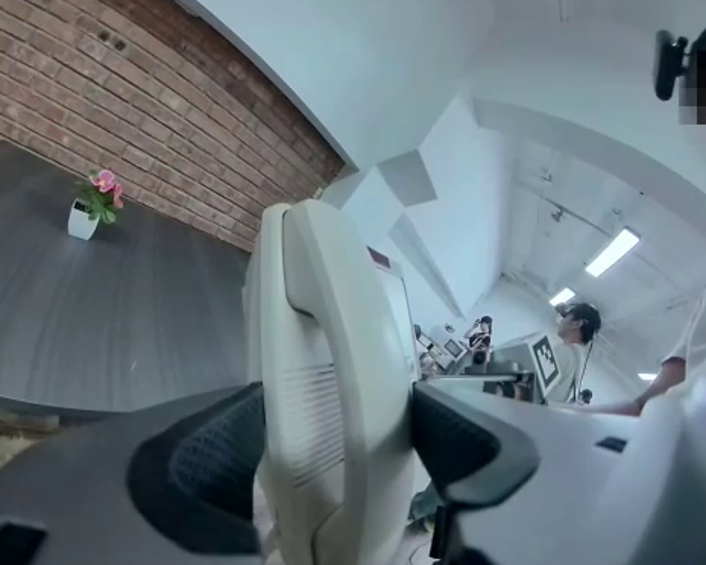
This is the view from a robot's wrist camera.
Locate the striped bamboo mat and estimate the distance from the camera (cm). not in frame
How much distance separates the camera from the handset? about 9.3 cm
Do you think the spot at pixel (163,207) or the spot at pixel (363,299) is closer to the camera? the spot at pixel (363,299)
